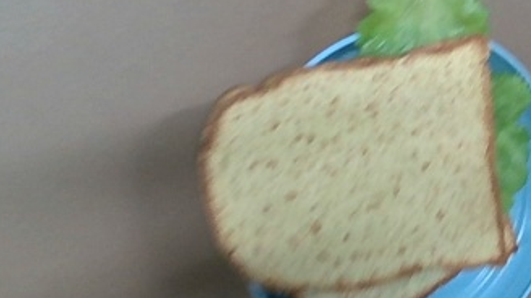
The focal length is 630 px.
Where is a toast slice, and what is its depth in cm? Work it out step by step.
Pixel: (350, 170)
Edges: (204, 196), (495, 148)
Apparent size = √((495 - 204)² + (196 - 148)²) = 295 px
True size ≈ 15.3 cm
Depth = focal length · true size / apparent size = 630 · 15.3 / 295 = 32.7 cm
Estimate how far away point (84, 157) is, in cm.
30.5
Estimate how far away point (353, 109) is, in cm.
30.7
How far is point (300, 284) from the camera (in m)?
0.32
